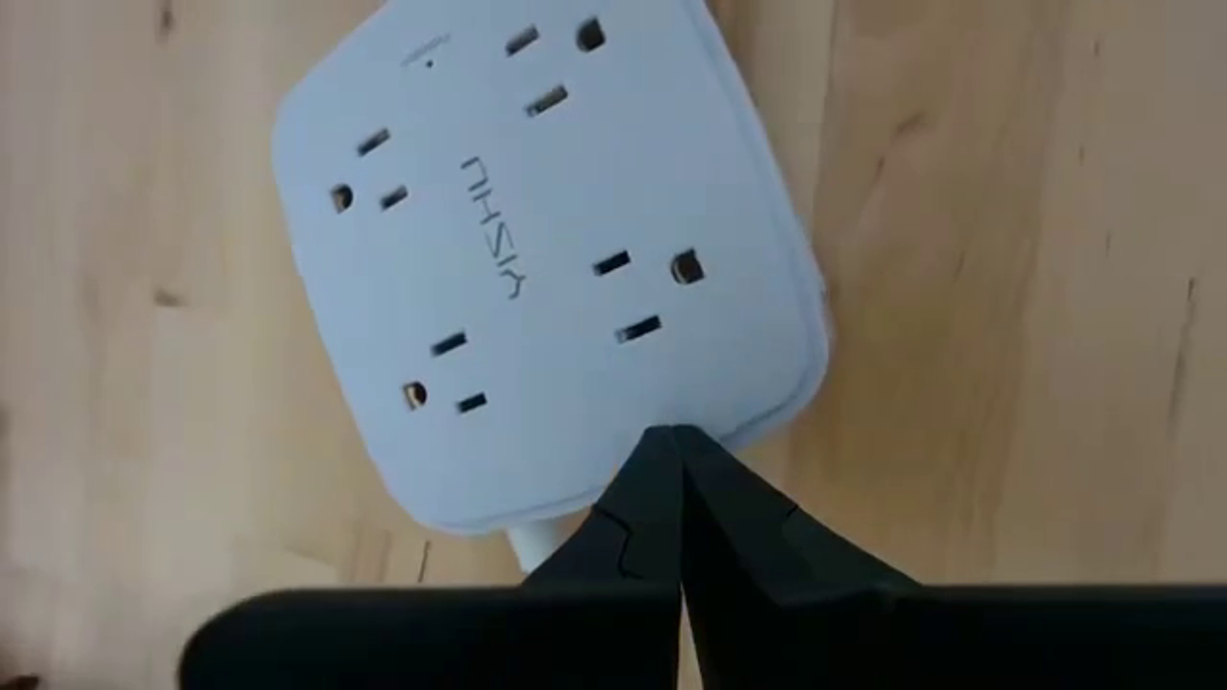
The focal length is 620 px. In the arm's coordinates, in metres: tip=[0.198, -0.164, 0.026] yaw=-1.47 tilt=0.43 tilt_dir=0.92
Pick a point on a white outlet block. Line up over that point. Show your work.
White outlet block: at (541, 252)
Going straight down, the gripper lands at: (728, 411)
Error right in the image ~ -0.028 m
Error up in the image ~ 0.038 m
Image right, in the arm's axes = (cos(yaw), sin(yaw)) = (cos(-1.47), sin(-1.47)) = (0.101, -0.995)
Image up, in the arm's axes = (-sin(yaw), cos(yaw)) = (0.995, 0.101)
Move = error right * image right + error up * image up = -0.028 * (0.101, -0.995) + 0.038 * (0.995, 0.101) = (0.035, 0.032) m
Target = tip + move = (0.198, -0.164) + (0.035, 0.032) = (0.233, -0.132) m
Distance to move = sqrt(0.035**2 + 0.032**2) = 0.047 m
Already lined up (within 0.02 m)? 0.047 >= 0.02, so no
